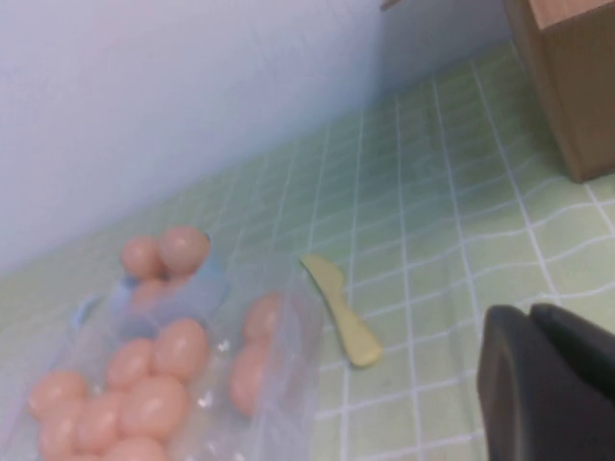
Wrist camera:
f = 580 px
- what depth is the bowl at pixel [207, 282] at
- Approximately 18.8 inches.
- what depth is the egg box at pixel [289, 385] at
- Approximately 14.0 inches.
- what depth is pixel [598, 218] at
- Approximately 15.0 inches.
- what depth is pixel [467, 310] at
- Approximately 14.8 inches.
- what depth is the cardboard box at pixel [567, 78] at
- Approximately 14.6 inches.
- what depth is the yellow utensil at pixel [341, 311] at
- Approximately 17.0 inches.
